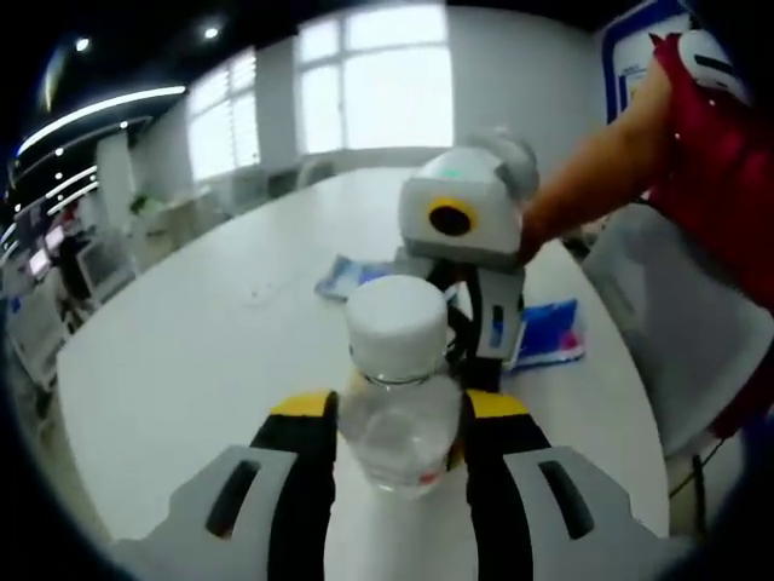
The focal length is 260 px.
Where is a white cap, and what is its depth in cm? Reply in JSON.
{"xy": [394, 323], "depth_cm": 7.8}
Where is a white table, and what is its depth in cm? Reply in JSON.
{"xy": [194, 352], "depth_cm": 27.2}
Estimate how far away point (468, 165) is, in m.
0.122
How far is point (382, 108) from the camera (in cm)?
214.9
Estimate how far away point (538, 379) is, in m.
0.238
